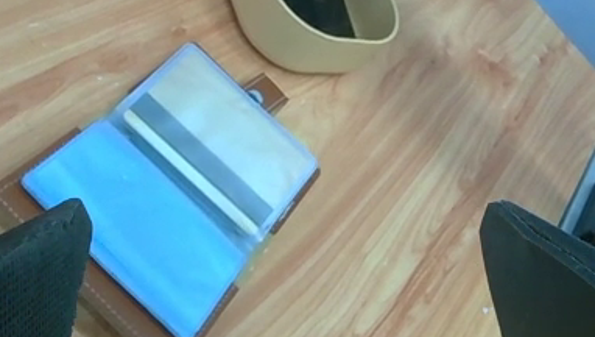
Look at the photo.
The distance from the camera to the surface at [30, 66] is 12.4 inches.
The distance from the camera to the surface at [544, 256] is 4.5 inches.
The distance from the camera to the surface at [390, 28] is 16.9 inches.
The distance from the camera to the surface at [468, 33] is 22.0 inches.
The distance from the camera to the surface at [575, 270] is 4.0 inches.
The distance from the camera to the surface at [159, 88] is 13.0 inches.
